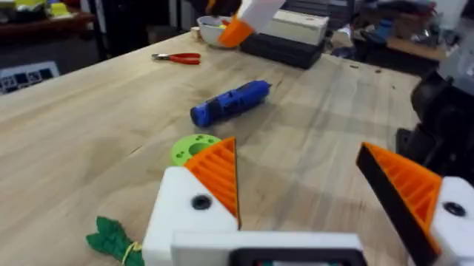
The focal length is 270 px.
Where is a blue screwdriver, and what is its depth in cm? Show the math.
Location: (233, 103)
Endpoints: (226, 91), (236, 115)
Span in pixels = √((236 − 226)² + (115 − 91)²) = 26 px
Actual span ≈ 5.1 cm
Depth = focal length × actual span ÷ span in pixels = 270 × 5.1 ÷ 26 = 53.0 cm
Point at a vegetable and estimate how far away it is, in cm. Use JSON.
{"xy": [111, 240], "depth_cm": 28.3}
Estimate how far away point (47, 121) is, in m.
0.47
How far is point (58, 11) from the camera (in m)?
1.39
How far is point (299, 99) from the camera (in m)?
0.62
